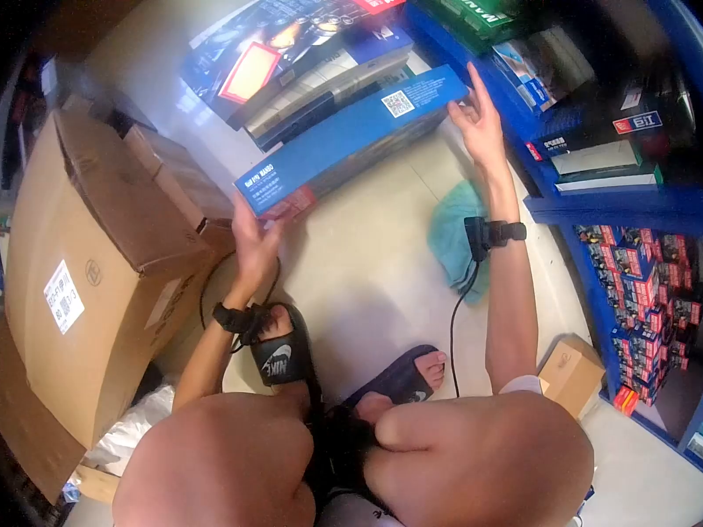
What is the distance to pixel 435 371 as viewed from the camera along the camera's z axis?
20.54 inches

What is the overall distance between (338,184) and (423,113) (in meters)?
0.202

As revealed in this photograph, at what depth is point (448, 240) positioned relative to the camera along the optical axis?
48.4cm

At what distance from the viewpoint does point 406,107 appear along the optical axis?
0.318m

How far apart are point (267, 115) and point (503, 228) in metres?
0.329

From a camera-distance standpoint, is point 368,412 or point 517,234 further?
point 368,412

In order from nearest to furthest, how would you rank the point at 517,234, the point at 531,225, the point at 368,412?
the point at 517,234
the point at 368,412
the point at 531,225

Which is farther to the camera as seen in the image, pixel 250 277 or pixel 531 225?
pixel 531 225

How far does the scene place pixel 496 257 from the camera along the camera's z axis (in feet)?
1.100

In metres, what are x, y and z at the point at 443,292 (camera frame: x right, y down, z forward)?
(0.194, 0.060, 0.549)

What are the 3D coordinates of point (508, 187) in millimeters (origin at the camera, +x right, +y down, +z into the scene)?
(215, -108, 318)

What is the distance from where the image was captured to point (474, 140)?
326 mm

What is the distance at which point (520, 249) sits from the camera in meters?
0.315

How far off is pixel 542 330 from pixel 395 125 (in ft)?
1.990

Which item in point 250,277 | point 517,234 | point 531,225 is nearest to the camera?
point 517,234

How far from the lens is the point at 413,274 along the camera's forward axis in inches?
21.27

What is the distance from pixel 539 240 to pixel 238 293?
0.650m

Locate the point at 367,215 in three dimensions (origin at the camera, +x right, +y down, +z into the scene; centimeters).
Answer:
(3.1, -9.3, 51.5)

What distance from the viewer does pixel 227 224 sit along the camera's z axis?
38.2 cm

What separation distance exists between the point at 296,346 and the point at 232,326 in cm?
16.4

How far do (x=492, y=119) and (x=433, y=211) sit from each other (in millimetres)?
231

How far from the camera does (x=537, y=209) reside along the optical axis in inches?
19.87

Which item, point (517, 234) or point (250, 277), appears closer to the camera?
point (517, 234)
